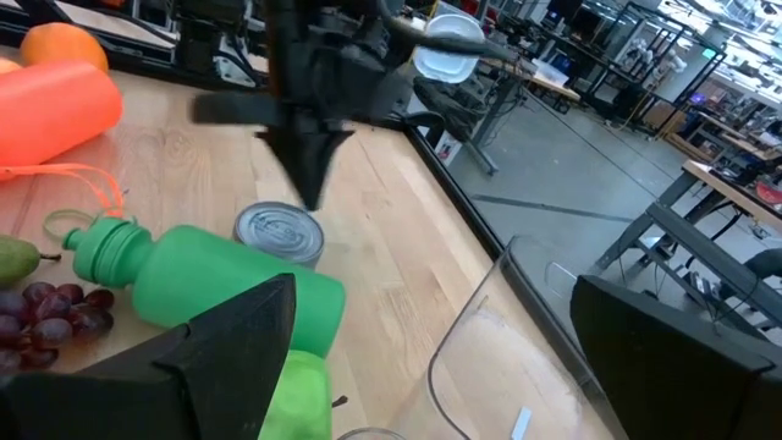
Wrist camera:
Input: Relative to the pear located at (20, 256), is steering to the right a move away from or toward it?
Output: away from
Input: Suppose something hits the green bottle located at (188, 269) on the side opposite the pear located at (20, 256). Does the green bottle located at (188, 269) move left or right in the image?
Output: left
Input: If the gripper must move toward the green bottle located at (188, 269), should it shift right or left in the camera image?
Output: left
